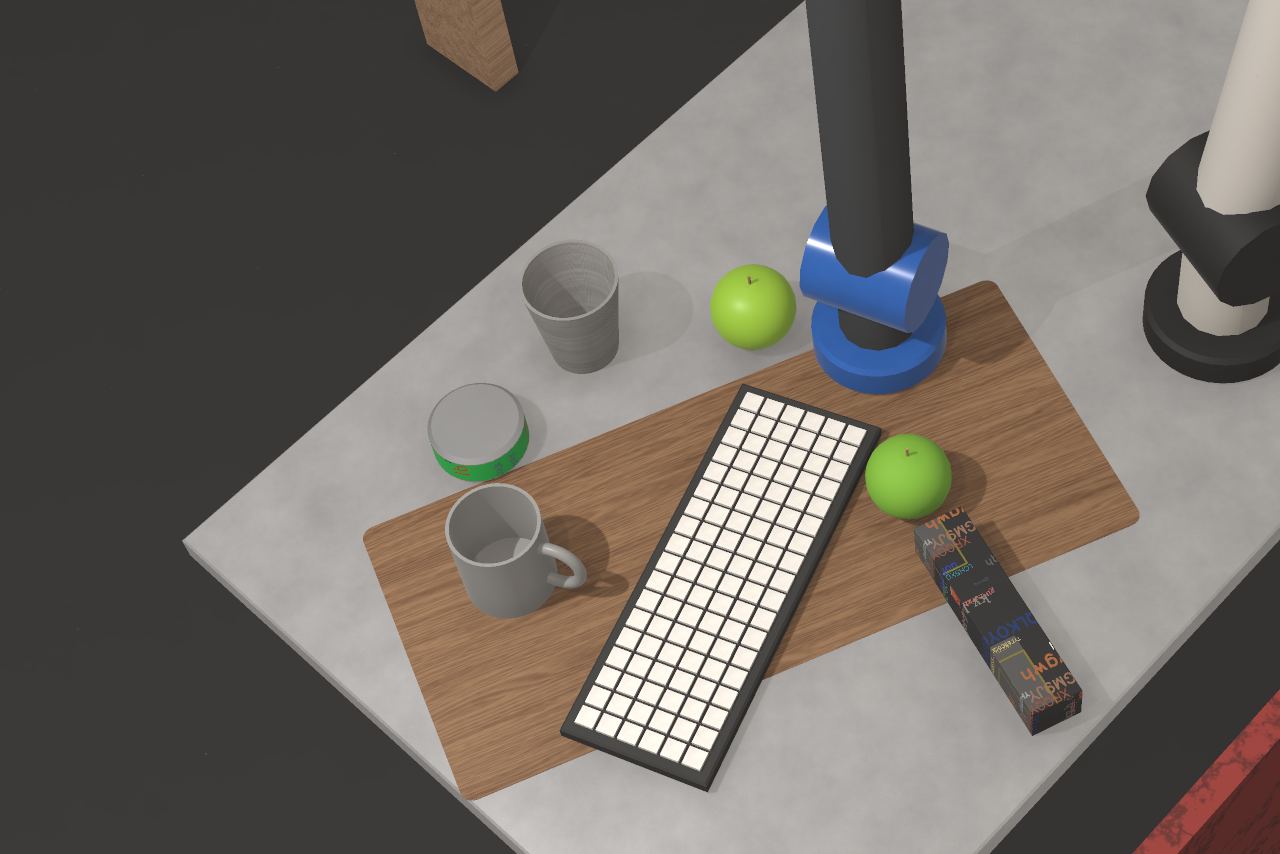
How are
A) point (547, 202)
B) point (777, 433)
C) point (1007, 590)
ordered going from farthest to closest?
point (547, 202), point (777, 433), point (1007, 590)

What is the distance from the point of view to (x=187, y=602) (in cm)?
288.6

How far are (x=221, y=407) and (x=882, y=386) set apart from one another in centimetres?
129.8

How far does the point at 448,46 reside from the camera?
329.6cm

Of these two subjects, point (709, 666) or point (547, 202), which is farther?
point (547, 202)

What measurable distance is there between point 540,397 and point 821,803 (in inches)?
18.22

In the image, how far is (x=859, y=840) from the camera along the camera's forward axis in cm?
178.4

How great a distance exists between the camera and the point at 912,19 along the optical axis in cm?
223.7

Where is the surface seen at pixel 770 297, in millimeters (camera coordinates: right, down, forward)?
(112, -112, 1997)

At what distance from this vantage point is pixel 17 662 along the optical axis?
2.869 meters

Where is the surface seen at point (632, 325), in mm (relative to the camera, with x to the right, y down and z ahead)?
(-7, -91, 2079)

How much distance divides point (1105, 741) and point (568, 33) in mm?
1319

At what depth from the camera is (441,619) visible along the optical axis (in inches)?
76.28

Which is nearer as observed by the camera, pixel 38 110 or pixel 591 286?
pixel 591 286

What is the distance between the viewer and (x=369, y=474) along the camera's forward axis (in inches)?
79.80

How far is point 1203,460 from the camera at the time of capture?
1929mm

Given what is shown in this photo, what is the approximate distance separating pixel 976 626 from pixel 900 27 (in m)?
0.476
